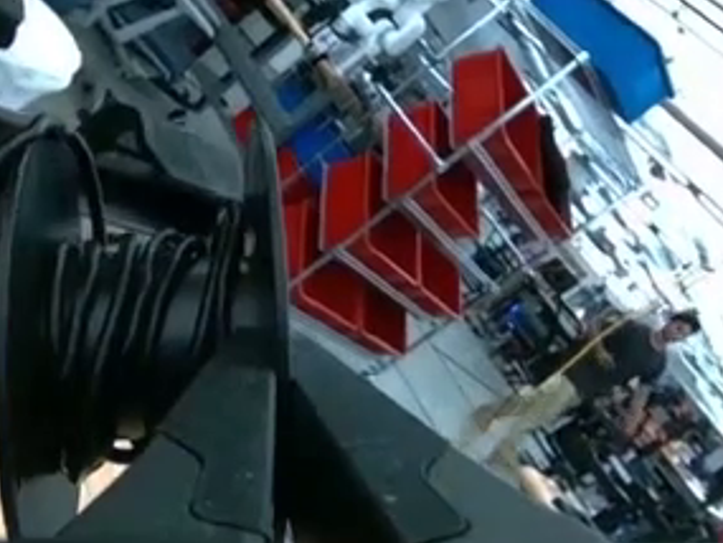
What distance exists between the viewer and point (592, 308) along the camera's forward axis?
17.225 ft

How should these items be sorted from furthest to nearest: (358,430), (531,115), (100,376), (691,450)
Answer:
(691,450)
(531,115)
(100,376)
(358,430)

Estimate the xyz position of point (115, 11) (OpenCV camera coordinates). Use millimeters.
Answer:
(-1070, -1134, 3399)

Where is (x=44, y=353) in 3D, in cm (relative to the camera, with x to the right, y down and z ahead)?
(-4.6, 1.2, 11.4)

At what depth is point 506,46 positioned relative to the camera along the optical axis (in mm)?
3574

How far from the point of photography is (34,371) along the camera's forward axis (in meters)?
0.112

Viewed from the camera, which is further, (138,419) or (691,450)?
(691,450)

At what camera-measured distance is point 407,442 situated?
0.253 feet

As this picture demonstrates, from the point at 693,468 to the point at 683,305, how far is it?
2.858 ft

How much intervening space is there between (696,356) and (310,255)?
8.665 ft

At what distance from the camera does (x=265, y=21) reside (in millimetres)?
3983

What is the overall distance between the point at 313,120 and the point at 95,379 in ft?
11.900

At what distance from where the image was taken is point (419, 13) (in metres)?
3.532

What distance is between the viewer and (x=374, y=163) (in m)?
3.417

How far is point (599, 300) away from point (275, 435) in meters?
5.333

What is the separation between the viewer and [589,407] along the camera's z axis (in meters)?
5.163

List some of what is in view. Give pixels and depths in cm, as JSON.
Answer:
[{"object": "small coil", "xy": [123, 305], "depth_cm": 11.8}]

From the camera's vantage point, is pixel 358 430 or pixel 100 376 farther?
pixel 100 376
